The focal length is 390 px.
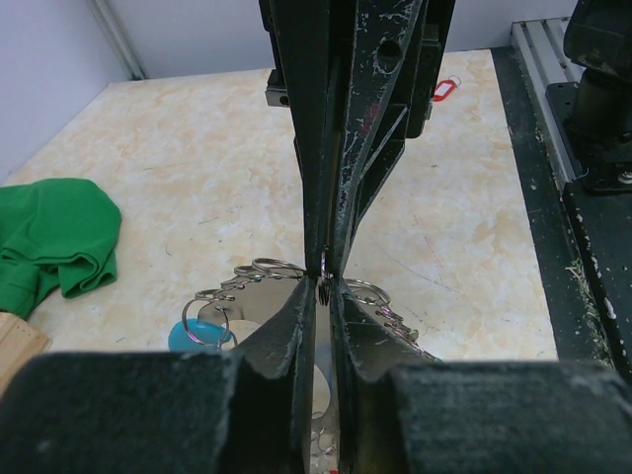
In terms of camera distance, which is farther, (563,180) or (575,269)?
(563,180)

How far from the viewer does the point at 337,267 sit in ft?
0.47

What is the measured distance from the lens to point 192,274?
38.5 cm

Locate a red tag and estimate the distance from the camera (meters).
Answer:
(446, 90), 0.527 meters

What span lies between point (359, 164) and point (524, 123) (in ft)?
1.44

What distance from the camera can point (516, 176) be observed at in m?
0.40

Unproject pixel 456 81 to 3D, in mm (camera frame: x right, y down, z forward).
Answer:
(191, -220, 540)

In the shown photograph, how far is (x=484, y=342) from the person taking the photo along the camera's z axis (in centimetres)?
28.9

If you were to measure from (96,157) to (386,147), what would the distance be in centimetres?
54.5

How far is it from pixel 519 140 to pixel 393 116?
14.70 inches

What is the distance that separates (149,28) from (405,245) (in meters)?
0.69

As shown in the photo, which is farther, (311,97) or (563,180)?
(563,180)

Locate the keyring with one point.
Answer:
[324, 288]

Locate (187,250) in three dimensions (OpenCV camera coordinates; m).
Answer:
(-0.142, 0.013, 0.409)

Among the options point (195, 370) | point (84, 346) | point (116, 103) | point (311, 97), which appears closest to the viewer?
point (195, 370)

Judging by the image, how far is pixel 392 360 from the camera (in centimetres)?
7.5

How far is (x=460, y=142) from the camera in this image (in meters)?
0.45

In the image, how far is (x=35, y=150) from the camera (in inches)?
24.37

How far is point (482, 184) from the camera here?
1.310ft
